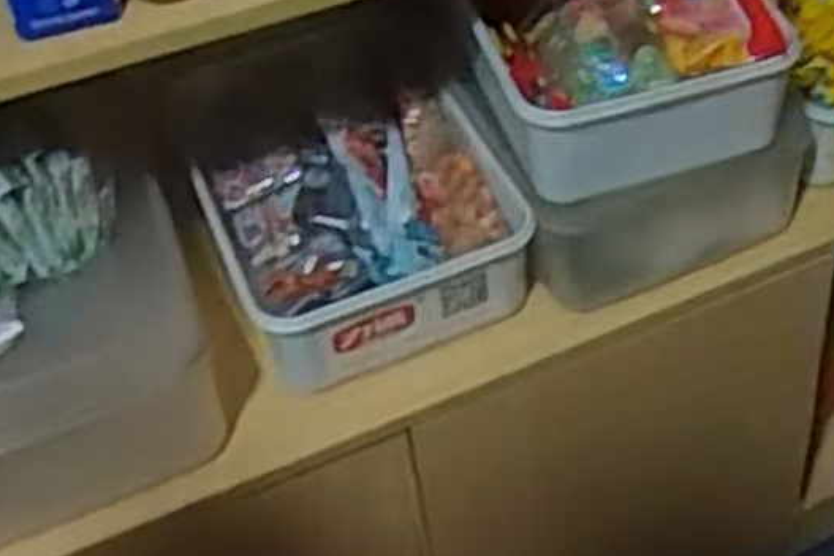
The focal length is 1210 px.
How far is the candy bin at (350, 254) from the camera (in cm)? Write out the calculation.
Endpoints: (232, 288), (515, 181)
Actual size ≈ 24.7 cm
Size in the image = √((515 - 232)² + (288 - 181)²) = 303 px
Depth = focal length · actual size / size in the image = 1210 · 24.7 / 303 = 98.6 cm
